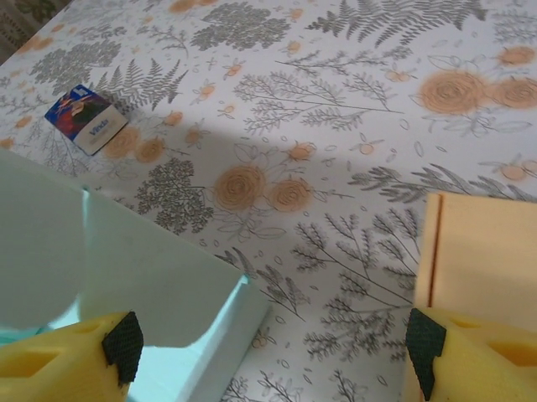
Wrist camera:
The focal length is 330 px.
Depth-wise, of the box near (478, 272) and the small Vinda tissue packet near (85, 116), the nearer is the box.
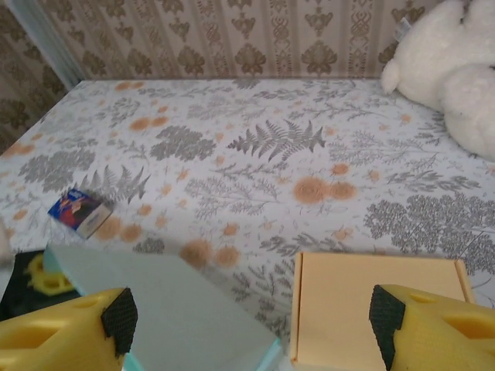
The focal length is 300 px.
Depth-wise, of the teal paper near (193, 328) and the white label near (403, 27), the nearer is the teal paper.
